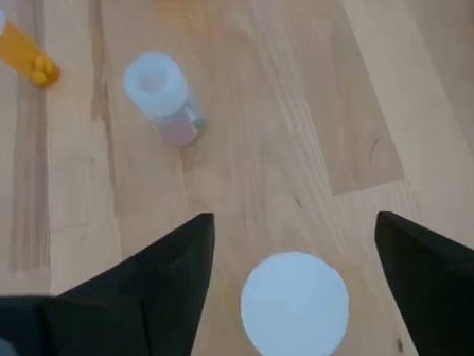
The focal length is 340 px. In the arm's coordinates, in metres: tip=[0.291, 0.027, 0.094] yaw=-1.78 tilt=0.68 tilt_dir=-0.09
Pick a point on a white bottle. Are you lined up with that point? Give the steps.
White bottle: at (155, 81)
Going straight down, the gripper lands at: (294, 250)
Offset right in the image ~ -0.072 m
Offset up in the image ~ 0.083 m
Image right, in the arm's axes = (cos(yaw), sin(yaw)) = (cos(-1.78), sin(-1.78)) = (-0.208, -0.978)
Image up, in the arm's axes = (-sin(yaw), cos(yaw)) = (0.978, -0.208)
Move = offset right * image right + offset up * image up = -0.072 * (-0.208, -0.978) + 0.083 * (0.978, -0.208) = (0.096, 0.053) m
New position = tip + move = (0.291, 0.027) + (0.096, 0.053) = (0.387, 0.080) m
Length of the move = sqrt(0.096**2 + 0.053**2) = 0.110 m
Lined up (within 0.02 m)? 0.110 >= 0.02, so no
